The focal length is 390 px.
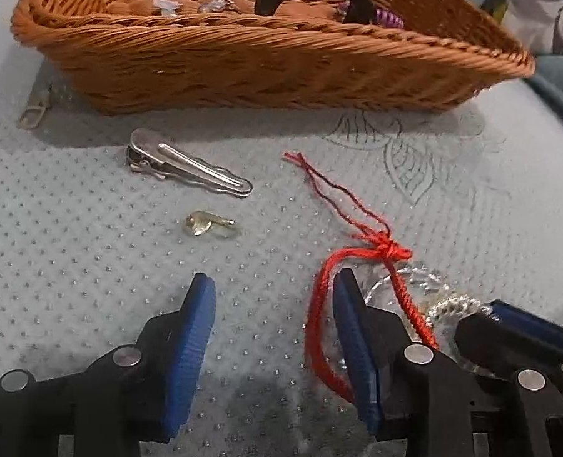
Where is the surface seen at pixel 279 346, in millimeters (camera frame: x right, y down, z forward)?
(-1, 39, 124)

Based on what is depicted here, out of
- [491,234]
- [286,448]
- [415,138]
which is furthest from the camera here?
[415,138]

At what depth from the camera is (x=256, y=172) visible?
0.550 feet

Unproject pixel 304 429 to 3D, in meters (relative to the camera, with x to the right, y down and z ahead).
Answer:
(0.007, 0.063, 0.109)

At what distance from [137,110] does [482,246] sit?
180 millimetres

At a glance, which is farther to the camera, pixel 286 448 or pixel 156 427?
pixel 286 448

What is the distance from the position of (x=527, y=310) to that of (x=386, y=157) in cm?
10.6

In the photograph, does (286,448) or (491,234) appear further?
(491,234)

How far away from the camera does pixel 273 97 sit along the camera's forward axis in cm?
18.8

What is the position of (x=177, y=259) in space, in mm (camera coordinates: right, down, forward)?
(-37, 11, 135)

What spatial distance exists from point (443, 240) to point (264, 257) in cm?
8.3

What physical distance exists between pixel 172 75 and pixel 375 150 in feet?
0.353

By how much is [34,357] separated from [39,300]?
0.021 metres

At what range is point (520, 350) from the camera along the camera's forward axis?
4.17 inches

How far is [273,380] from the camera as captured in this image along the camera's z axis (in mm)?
116

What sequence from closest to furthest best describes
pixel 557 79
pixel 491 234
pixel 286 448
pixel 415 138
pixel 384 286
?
1. pixel 286 448
2. pixel 384 286
3. pixel 491 234
4. pixel 415 138
5. pixel 557 79

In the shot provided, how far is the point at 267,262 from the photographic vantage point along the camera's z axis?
5.59 inches

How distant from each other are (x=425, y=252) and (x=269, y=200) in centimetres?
7.1

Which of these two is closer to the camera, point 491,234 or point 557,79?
point 491,234

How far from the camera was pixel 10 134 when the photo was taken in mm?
151

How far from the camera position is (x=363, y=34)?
0.146 metres

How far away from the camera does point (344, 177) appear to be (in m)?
0.175

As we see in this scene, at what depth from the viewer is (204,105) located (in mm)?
183
